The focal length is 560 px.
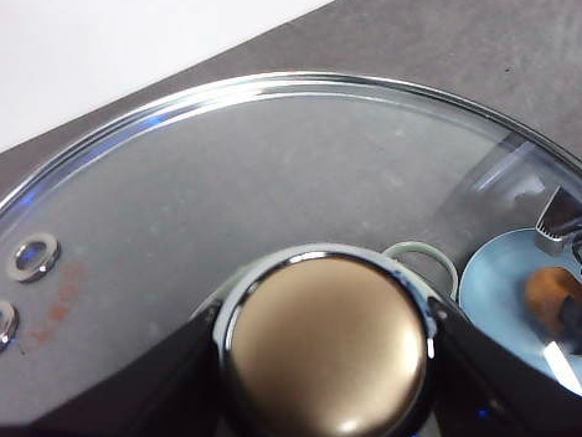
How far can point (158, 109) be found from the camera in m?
0.204

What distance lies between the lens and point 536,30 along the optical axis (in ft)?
2.706

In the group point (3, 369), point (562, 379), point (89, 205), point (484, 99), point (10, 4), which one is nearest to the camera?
point (3, 369)

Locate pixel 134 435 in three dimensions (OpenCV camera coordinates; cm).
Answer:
(-2.2, 3.0, 8.2)

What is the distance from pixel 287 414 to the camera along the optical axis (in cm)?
10.0

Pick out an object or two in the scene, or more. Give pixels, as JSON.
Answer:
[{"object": "potato", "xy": [550, 289]}, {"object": "domed glass lid", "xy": [230, 178]}, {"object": "plate", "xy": [503, 289]}]

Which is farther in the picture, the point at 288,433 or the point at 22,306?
the point at 22,306

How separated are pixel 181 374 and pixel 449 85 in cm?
74.6

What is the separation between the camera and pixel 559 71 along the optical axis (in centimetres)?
76.6

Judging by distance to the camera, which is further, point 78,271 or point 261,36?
point 261,36

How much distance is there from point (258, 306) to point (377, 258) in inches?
1.01

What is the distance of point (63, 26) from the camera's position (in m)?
0.700

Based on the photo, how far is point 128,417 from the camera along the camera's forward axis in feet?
0.272

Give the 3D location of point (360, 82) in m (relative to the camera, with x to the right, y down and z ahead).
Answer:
(0.026, -0.050, 0.205)

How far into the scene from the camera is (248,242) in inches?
7.19

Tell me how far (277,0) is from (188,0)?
0.150m

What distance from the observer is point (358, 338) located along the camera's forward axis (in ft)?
0.345

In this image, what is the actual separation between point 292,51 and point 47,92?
343 millimetres
